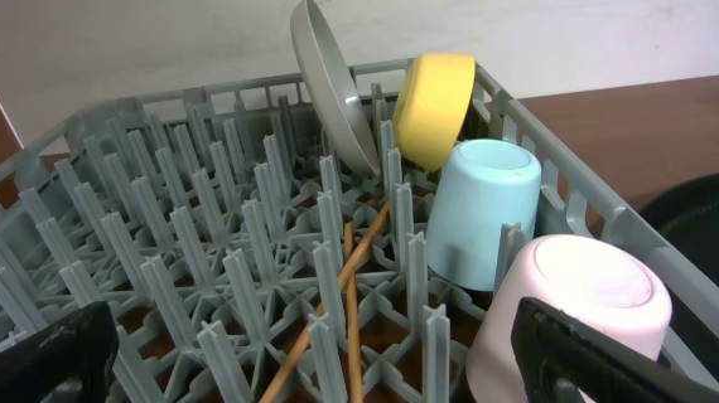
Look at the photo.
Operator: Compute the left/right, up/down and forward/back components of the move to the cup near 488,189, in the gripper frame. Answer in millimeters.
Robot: 105 mm to the right / 44 mm down / 150 mm forward
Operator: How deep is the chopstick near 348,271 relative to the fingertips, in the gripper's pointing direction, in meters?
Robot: ~0.166 m
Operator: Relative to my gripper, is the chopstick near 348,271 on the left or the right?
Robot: Right
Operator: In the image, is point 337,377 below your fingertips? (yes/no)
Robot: Yes
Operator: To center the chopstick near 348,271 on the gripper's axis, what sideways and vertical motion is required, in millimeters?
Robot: 23 mm to the right / 120 mm down
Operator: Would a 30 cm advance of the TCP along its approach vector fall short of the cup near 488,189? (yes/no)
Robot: No
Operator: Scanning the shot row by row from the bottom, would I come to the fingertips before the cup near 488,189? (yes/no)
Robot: Yes
